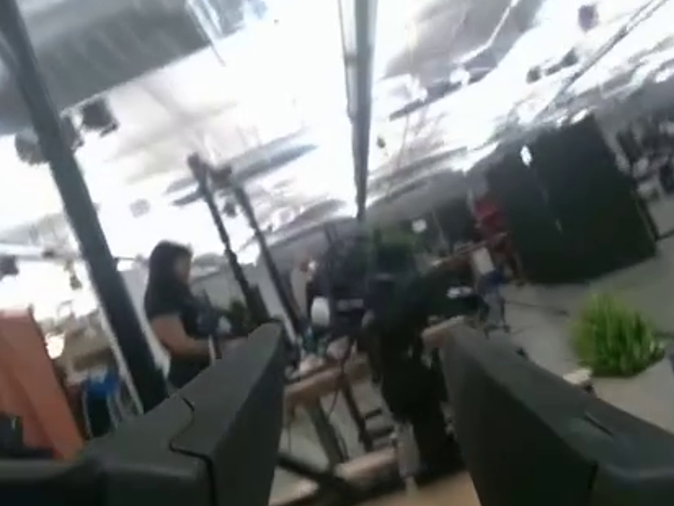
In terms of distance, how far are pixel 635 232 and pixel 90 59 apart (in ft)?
15.34

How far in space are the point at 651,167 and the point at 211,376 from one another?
5.63 m

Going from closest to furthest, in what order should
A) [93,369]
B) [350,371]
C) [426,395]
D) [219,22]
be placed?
1. [426,395]
2. [350,371]
3. [219,22]
4. [93,369]

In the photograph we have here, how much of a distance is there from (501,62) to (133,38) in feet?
11.77

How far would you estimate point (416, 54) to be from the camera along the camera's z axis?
14.639 feet

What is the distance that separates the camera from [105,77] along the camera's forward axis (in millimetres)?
2594

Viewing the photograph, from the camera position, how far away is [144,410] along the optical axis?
30.67 inches

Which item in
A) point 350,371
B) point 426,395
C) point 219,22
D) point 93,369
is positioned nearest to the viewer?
point 426,395

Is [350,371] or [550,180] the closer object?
[350,371]

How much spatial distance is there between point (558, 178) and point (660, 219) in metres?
0.95

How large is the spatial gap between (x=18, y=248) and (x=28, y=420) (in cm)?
179.5

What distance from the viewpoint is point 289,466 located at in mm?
759

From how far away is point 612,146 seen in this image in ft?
16.09

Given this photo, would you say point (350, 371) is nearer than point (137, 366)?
No

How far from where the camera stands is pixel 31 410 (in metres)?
2.94

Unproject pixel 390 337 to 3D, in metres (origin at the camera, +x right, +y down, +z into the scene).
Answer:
(0.071, 0.112, 0.702)

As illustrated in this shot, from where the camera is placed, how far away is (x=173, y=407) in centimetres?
6.7

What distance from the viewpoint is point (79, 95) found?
2.65m

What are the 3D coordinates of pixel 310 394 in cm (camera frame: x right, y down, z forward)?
(-10.1, 53.5, 199.5)

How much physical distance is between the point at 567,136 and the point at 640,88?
2.376 ft

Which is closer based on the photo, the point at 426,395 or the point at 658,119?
the point at 426,395

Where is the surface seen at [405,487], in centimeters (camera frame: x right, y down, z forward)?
(9.5, 32.7, 73.4)

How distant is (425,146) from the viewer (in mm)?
5100
